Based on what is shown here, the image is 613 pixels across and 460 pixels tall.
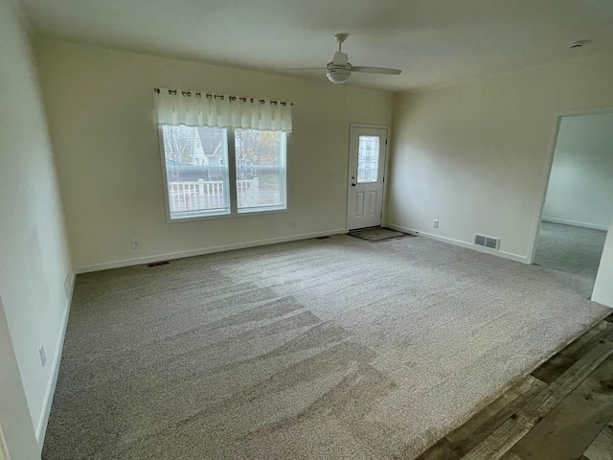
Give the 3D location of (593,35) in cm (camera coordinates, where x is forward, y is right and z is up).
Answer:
(298, 278, 188)

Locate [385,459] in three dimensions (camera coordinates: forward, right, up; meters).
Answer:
(1.54, 0.40, -1.15)

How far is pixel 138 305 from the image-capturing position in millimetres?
3078

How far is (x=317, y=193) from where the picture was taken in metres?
5.53

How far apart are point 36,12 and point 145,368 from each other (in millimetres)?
3114

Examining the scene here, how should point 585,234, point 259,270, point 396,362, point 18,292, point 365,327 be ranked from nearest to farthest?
point 18,292
point 396,362
point 365,327
point 259,270
point 585,234

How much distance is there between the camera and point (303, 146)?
5.16 meters

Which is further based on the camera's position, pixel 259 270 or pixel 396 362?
pixel 259 270

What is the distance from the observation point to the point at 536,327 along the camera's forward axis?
2740 mm

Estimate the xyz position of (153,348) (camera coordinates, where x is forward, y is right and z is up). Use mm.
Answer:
(2408, -1195, -925)

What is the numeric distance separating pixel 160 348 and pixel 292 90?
4089 millimetres

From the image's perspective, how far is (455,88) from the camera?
499cm

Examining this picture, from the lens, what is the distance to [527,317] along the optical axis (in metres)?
2.90

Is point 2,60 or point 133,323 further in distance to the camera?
point 133,323

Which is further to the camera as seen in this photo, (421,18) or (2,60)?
(421,18)

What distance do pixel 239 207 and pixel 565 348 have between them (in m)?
4.13

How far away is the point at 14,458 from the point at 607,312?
4423mm

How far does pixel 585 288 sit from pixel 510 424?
2.74 meters

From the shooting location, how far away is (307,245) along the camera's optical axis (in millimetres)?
5156

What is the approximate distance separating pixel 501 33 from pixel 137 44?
3746 mm

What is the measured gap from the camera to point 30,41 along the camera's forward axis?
296cm

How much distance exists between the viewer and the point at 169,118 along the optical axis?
3.95 m

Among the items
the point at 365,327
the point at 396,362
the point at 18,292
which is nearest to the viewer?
the point at 18,292
